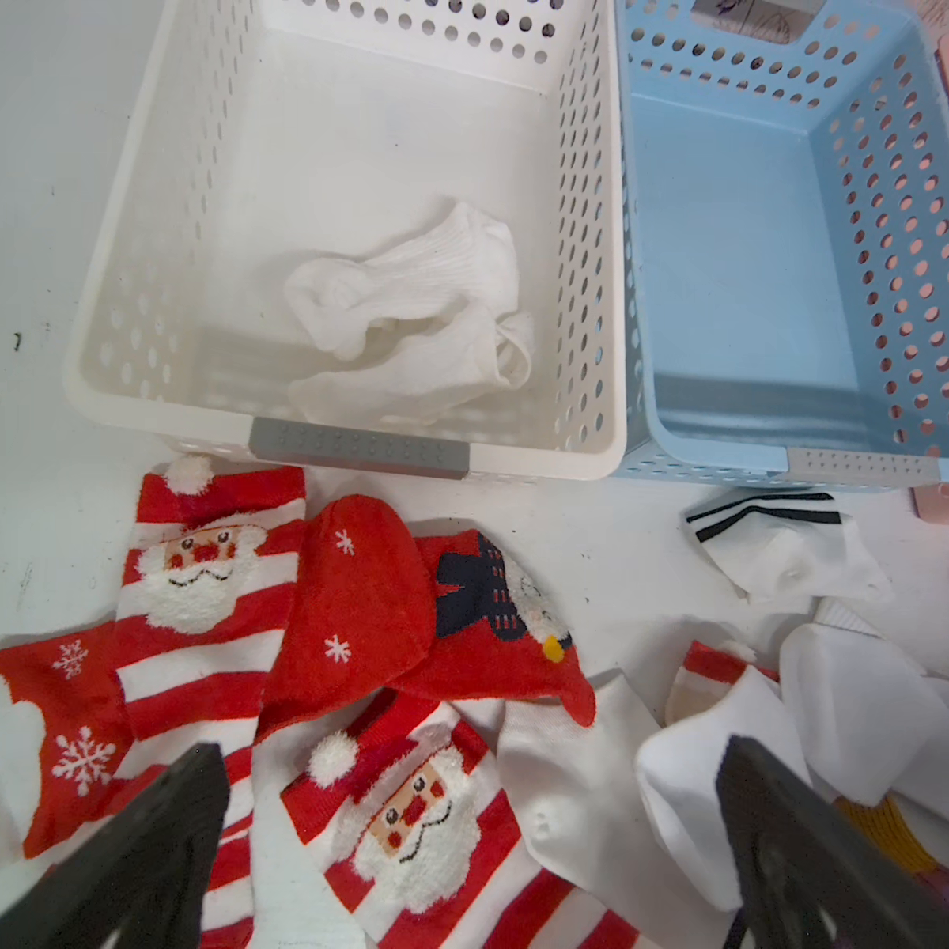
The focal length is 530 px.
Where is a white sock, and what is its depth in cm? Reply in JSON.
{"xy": [457, 265], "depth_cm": 28.0}
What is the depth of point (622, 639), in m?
0.279
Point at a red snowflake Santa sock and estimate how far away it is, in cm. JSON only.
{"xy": [399, 812], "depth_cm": 22.6}
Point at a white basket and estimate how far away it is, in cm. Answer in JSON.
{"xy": [320, 120], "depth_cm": 32.3}
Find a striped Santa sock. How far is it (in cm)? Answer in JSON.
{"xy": [209, 575], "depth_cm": 22.6}
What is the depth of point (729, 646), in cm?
27.7
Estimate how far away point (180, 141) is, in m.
0.246
